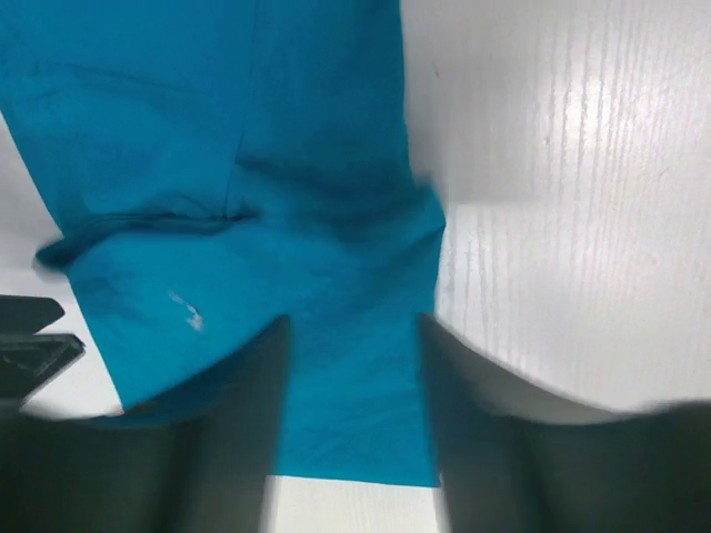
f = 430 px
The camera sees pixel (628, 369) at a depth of 19.9 centimeters.
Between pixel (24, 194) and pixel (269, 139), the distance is 18.6 centimeters.
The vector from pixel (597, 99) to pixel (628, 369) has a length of 12.3 centimeters.
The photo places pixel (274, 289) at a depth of 23.0 centimeters.
